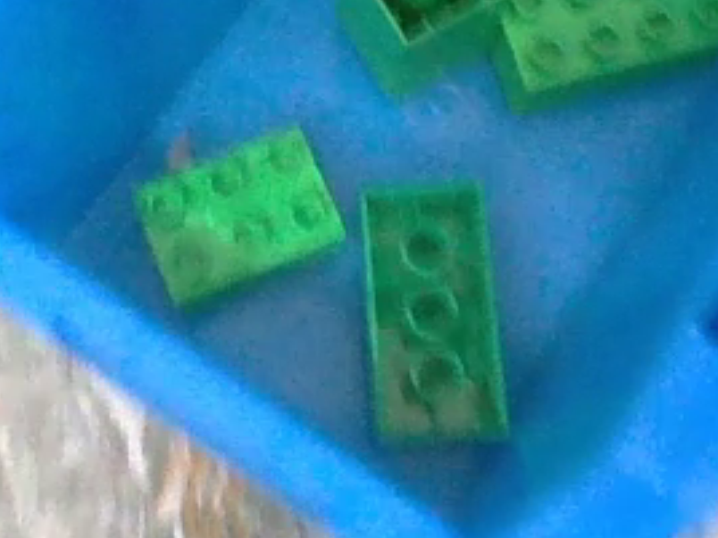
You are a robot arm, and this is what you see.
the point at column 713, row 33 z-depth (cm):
28.8
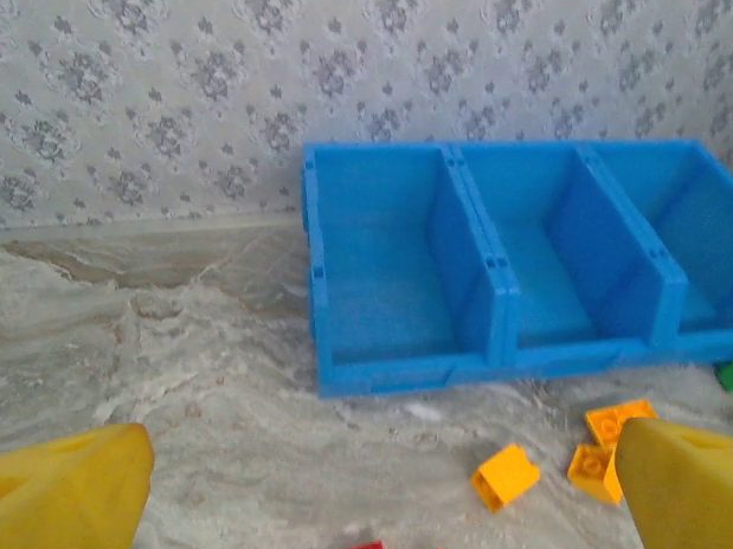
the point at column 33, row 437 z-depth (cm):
38.0
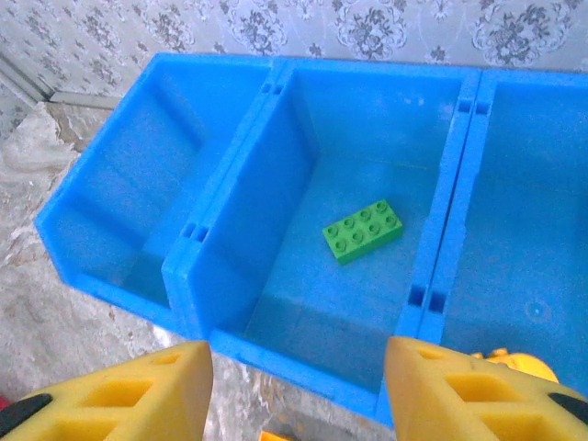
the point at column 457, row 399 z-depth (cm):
6.1
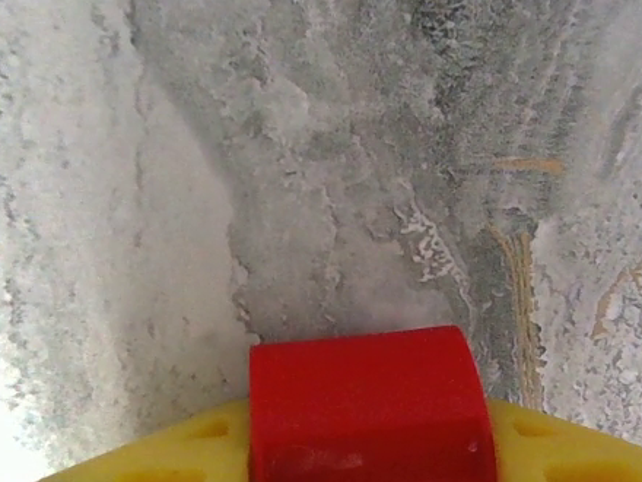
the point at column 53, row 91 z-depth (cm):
6.9
